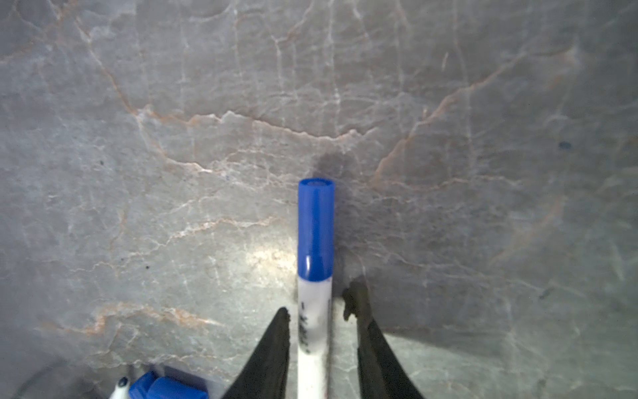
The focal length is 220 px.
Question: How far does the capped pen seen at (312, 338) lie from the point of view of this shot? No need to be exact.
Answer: 9 cm.

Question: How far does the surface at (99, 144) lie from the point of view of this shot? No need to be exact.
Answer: 11 cm.

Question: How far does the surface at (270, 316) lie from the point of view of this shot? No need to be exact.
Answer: 11 cm.

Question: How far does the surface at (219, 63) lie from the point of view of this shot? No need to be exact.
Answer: 8 cm.

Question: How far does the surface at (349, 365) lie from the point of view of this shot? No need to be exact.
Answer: 10 cm.

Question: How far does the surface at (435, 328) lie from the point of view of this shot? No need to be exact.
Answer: 9 cm.

